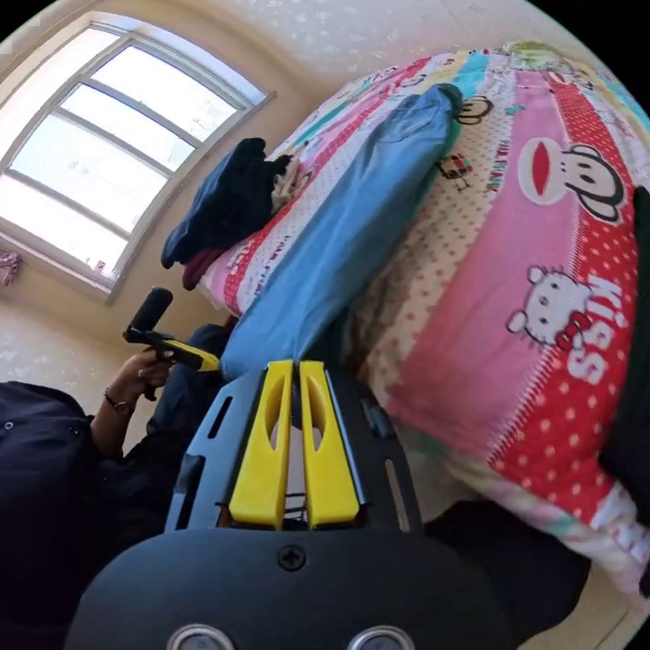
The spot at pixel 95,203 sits 102.5 centimetres from the camera.
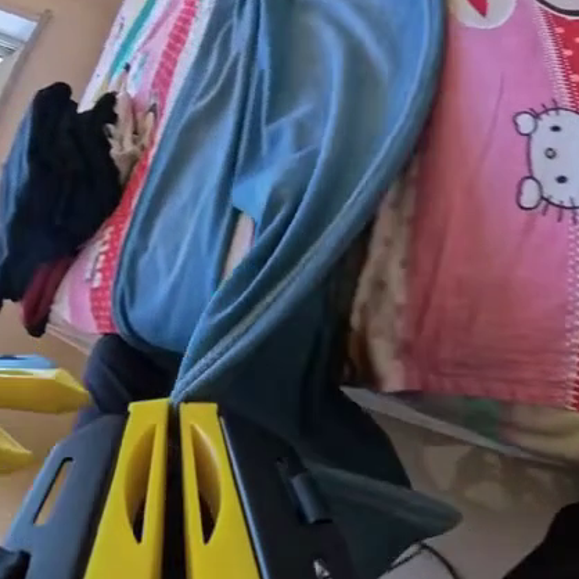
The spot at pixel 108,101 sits 70.9 centimetres from the camera.
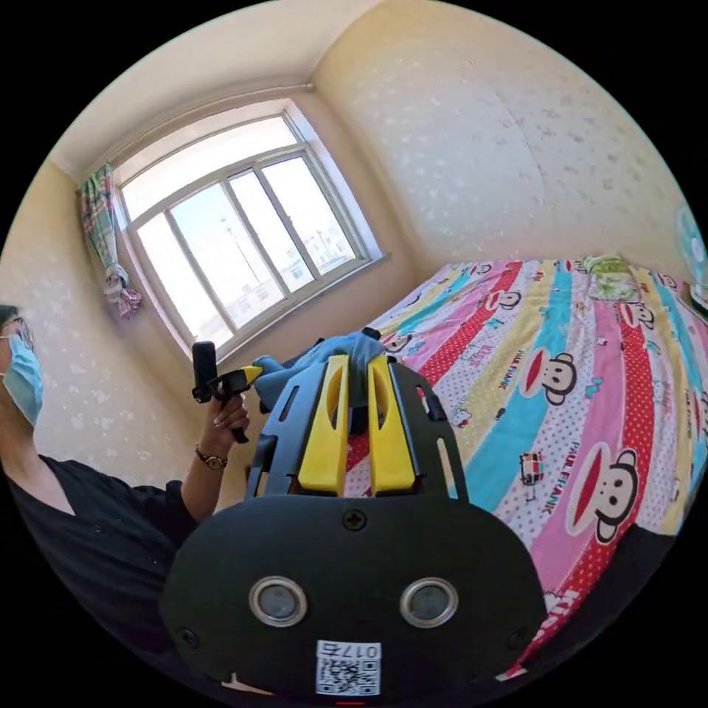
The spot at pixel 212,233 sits 116.4 centimetres from the camera.
